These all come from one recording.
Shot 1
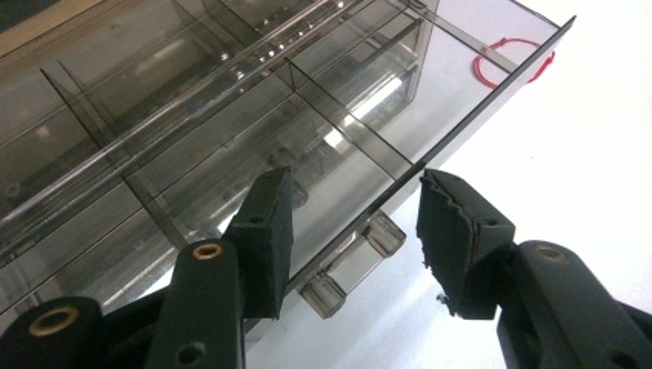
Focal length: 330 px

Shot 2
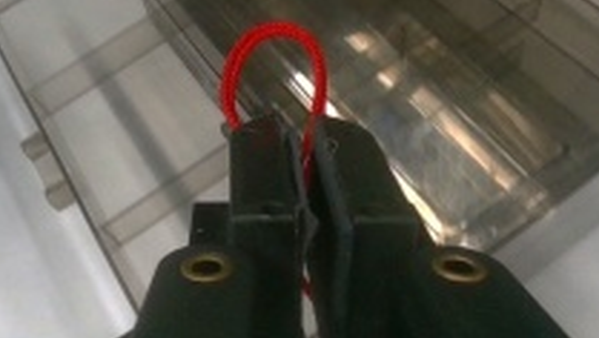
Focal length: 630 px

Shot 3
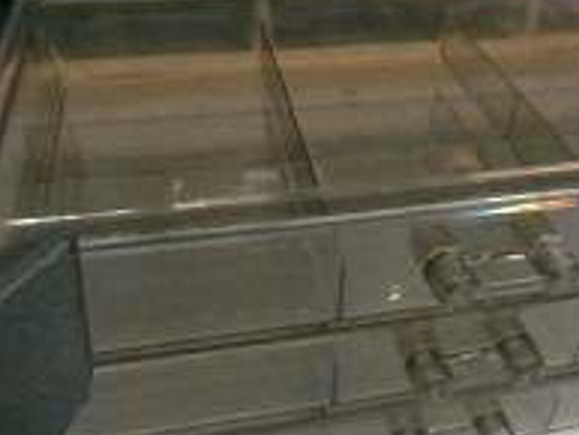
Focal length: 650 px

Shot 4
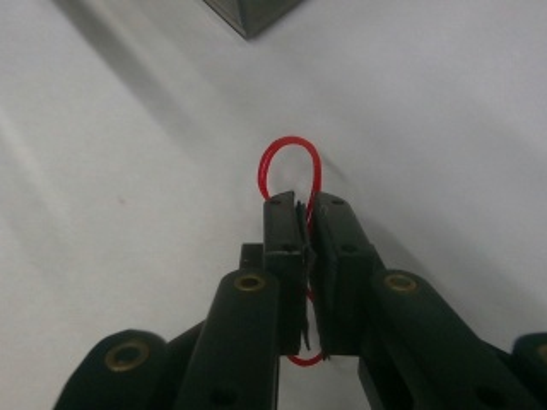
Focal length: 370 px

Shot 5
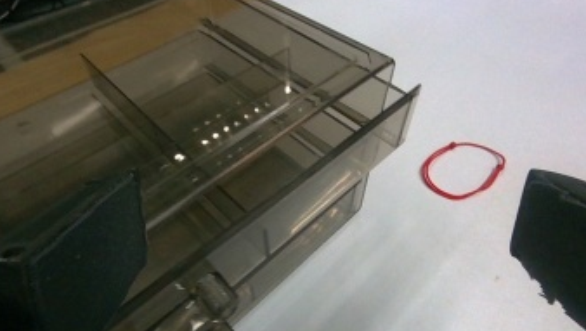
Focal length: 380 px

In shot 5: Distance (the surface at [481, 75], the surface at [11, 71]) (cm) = 31.7
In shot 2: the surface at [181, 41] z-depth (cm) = 30.7
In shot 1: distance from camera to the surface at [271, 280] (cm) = 7.6
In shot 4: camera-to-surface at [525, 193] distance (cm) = 12.7
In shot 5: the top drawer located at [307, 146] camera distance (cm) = 14.4
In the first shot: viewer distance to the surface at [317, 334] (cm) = 16.7
